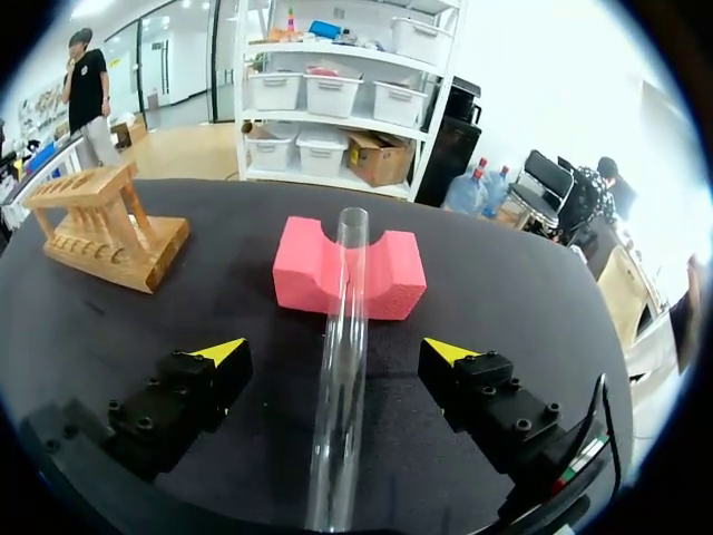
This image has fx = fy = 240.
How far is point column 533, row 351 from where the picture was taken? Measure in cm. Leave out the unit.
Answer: 13.5
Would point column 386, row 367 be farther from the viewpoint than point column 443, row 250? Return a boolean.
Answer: False
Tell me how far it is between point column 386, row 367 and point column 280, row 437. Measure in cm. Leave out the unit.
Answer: 7.0
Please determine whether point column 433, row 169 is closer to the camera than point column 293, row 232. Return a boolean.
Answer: False
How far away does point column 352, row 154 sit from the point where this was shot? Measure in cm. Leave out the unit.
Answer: 142.8
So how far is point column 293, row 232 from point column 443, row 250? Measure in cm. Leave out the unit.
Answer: 14.0
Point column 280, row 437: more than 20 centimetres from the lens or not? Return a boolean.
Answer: False
